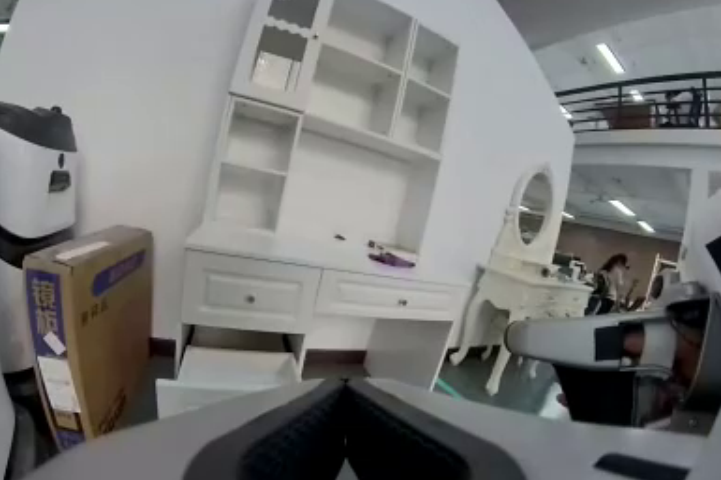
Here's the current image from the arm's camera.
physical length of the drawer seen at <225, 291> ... 37 cm
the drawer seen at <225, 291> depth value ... 74 cm
